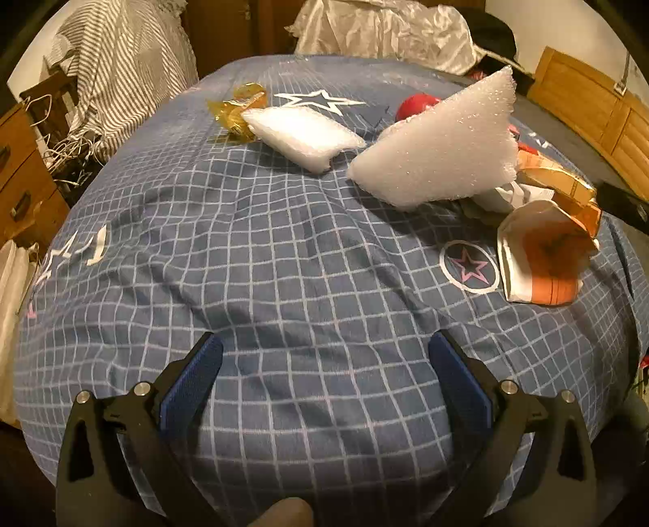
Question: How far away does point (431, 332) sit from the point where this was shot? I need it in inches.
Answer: About 4.2 inches.

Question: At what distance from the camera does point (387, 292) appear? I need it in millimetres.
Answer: 115 millimetres or so.

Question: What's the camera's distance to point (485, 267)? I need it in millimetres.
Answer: Somewhere near 130 millimetres.

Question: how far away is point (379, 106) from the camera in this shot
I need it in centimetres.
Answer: I'd estimate 29.6 centimetres.

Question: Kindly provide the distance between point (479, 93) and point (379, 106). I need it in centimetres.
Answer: 26.2 centimetres

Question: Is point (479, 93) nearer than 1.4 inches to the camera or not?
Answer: No.

